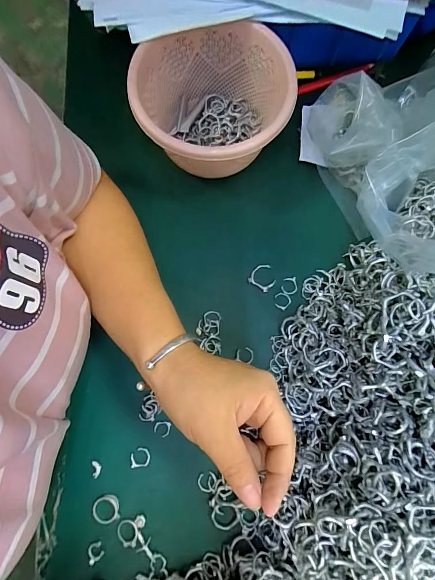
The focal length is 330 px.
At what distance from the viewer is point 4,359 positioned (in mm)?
192

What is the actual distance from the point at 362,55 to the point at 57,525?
22.35 inches

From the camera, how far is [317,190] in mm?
393

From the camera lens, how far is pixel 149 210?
16.17 inches

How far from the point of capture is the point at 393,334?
0.245 meters

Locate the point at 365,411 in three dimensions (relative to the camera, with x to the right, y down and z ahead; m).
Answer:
(0.123, 0.101, 0.271)

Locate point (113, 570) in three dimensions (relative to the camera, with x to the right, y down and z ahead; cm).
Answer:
(-9.3, 24.9, 29.0)

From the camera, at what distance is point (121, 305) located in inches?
9.83

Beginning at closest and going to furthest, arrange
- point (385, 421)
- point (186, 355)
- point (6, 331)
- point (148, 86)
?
point (6, 331) → point (186, 355) → point (385, 421) → point (148, 86)

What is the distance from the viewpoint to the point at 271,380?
222mm

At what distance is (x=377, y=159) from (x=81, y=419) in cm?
35.7

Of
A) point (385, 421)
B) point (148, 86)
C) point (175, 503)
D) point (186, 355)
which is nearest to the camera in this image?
point (186, 355)

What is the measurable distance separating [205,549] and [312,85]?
502 mm

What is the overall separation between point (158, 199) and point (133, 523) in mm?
334

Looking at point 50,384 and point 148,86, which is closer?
point 50,384

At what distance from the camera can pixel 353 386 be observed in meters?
0.271

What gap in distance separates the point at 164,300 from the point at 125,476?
181 mm

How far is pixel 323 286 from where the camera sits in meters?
0.338

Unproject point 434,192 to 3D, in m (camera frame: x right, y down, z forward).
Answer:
(0.193, -0.086, 0.290)

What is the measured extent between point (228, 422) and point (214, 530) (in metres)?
0.167

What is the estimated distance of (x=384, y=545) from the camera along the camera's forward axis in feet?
0.669

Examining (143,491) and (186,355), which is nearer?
(186,355)

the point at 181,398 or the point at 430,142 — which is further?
the point at 430,142
